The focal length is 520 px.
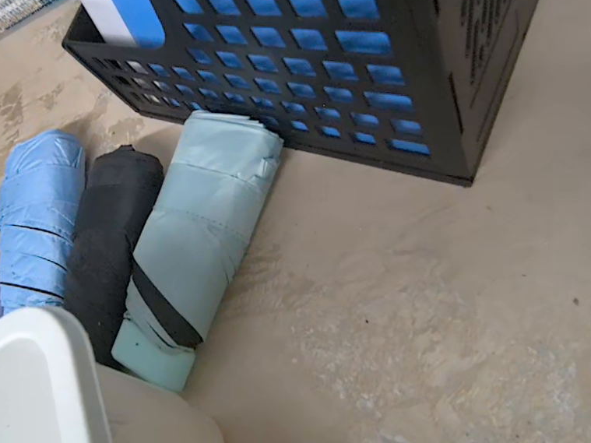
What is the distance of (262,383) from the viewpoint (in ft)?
0.988

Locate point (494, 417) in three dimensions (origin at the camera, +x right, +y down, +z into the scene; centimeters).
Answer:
(8.5, 8.2, 25.8)

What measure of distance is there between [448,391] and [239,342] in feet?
0.377

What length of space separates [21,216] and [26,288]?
54 mm

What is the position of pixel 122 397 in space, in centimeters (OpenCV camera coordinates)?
(-7.0, 6.5, 20.0)

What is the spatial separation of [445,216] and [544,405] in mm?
93

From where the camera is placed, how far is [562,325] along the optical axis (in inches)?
10.31

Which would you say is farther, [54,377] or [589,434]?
[589,434]

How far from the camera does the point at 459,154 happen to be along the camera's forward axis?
10.70 inches

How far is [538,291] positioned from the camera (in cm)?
27.0

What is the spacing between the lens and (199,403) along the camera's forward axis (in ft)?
1.017

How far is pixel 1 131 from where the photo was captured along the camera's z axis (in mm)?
492

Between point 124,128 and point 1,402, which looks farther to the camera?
point 124,128

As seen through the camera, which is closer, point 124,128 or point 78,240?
point 78,240

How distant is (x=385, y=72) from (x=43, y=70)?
403 millimetres

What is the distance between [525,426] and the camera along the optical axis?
253mm

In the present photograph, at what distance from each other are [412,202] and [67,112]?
32.6 cm

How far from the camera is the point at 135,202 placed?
13.58 inches

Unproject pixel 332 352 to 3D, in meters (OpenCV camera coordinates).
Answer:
(0.016, 0.066, 0.293)

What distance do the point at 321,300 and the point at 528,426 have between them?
0.356 ft

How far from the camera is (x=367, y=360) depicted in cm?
28.5

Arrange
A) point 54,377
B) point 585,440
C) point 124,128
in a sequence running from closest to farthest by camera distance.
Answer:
point 54,377 < point 585,440 < point 124,128

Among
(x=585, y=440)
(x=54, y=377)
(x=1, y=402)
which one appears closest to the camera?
(x=54, y=377)
